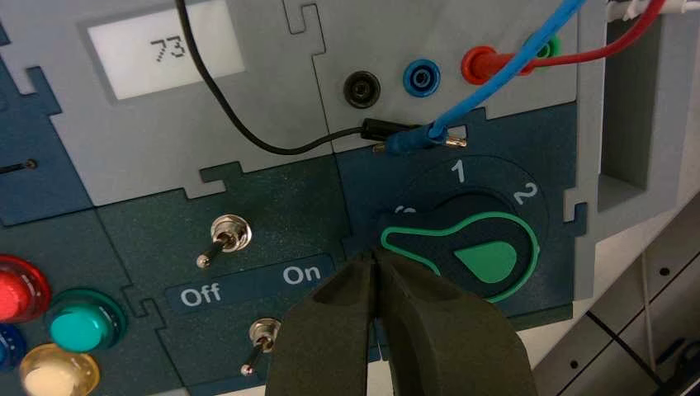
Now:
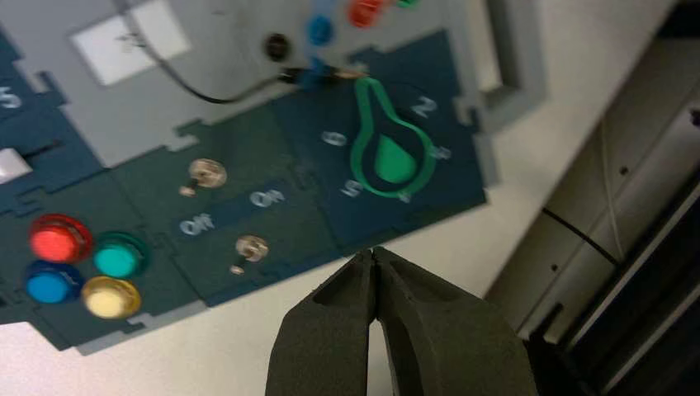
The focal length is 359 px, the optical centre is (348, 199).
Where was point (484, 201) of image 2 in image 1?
[572, 317]
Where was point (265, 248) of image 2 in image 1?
hidden
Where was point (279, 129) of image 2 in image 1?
[338, 191]
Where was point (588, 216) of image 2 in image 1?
[620, 314]
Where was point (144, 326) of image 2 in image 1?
out of view
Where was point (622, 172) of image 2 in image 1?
[663, 272]
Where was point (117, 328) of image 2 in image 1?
out of view
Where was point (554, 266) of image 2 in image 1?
[573, 363]
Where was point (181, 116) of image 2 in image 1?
[213, 156]
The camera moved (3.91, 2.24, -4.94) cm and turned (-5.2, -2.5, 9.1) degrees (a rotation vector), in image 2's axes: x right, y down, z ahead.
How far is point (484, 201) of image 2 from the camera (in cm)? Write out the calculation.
Match in image 1: (572, 317)
Lens distortion: small
Without the rotation = (572, 317) rotated by (5.2, 2.5, -9.1) degrees = (603, 247)
Disparity in x = 603 - 484 = 119 px
Pixels from centre = 603 - 348 = 255 px
Depth = (focal length × move right - pixels from centre × move ahead) / disparity = (359 × 3.91 - 255 × (-4.94)) / 119 = (1403.69 - (-1259.7)) / 119 = 2663.39 / 119 = 22.4 cm
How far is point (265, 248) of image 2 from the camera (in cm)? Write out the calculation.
Match in image 1: hidden, so can't triangulate
Depth by eye ≈ 22.7 cm
